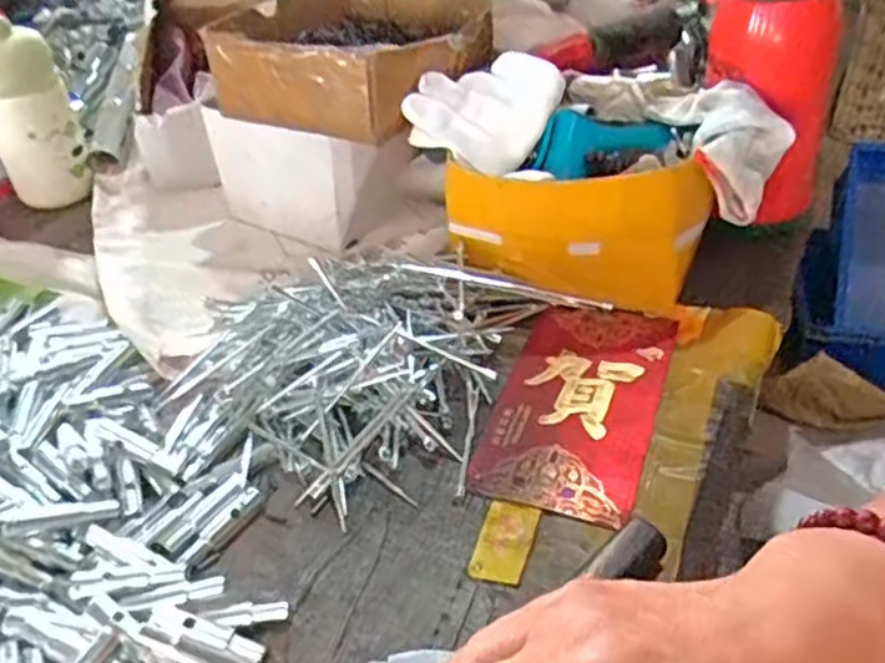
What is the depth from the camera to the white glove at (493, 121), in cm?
49.3
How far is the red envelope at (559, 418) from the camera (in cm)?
42.7
